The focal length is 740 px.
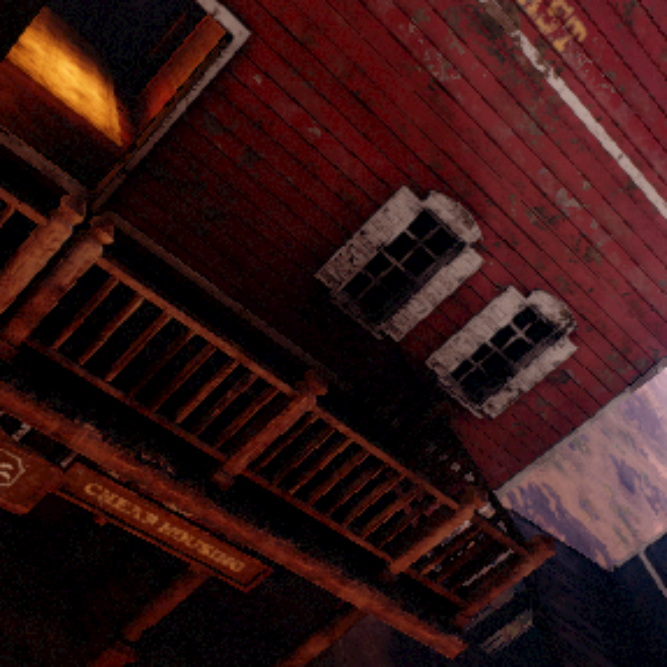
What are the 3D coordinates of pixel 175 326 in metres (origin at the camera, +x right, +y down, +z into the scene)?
(-1.54, -0.08, 6.97)

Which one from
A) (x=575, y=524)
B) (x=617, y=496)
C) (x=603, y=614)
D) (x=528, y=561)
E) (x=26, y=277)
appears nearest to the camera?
(x=26, y=277)

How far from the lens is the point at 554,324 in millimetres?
9831

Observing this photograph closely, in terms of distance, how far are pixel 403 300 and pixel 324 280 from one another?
1050mm

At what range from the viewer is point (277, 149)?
7.52 meters

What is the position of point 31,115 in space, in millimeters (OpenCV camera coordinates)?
(-3450, -2507, 7834)

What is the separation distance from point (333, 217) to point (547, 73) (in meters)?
2.58

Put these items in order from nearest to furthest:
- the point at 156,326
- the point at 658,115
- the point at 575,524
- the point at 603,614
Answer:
the point at 156,326, the point at 658,115, the point at 603,614, the point at 575,524

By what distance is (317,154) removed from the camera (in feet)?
25.2

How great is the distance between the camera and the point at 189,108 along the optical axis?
275 inches

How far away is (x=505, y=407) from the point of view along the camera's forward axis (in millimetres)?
10402

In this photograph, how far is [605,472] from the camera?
43236 millimetres

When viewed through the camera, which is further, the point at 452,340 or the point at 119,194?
the point at 452,340

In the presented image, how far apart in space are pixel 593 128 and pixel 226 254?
414cm

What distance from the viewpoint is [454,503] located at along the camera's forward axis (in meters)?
6.31

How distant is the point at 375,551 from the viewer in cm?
638

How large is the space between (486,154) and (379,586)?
4.57 meters

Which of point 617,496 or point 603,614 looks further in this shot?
point 617,496

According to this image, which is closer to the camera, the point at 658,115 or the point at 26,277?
the point at 26,277

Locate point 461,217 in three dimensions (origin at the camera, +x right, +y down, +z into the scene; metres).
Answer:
(1.33, -1.33, 8.58)

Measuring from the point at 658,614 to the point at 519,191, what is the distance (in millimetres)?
10502

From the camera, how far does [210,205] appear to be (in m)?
7.63

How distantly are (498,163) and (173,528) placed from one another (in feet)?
17.3
